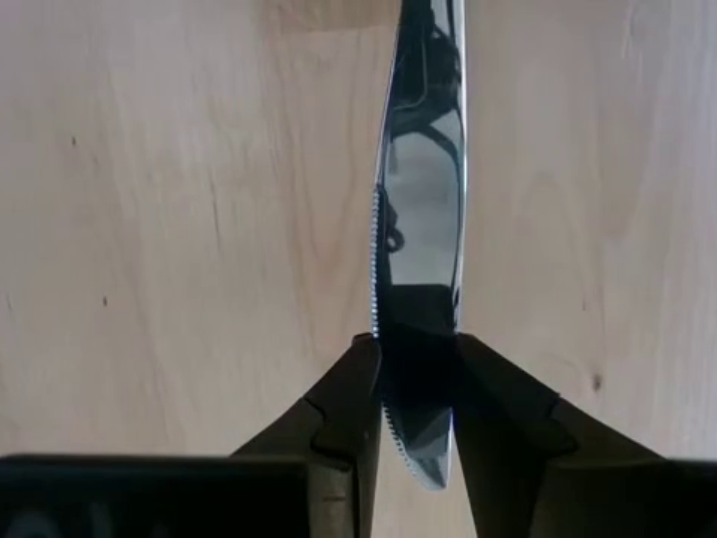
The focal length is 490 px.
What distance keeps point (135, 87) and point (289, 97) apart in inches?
1.69

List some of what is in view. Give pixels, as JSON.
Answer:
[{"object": "table knife", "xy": [420, 224]}]

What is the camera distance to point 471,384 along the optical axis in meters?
0.079

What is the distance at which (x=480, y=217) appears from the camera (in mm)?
144

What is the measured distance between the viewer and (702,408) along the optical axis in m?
0.158

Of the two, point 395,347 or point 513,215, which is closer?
point 395,347

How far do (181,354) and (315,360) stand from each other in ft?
0.136

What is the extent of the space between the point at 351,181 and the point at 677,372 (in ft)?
0.396

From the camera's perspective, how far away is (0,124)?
5.25 inches

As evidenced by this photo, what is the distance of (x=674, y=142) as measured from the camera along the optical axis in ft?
0.470

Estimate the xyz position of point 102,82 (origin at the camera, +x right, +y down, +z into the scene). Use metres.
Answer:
(-0.072, -0.052, 0.133)

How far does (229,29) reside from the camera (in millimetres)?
132

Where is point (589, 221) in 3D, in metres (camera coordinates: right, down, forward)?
(0.069, -0.014, 0.146)

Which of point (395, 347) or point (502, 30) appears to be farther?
point (502, 30)

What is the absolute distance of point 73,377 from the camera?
14.6 centimetres

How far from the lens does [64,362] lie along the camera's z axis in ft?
0.477
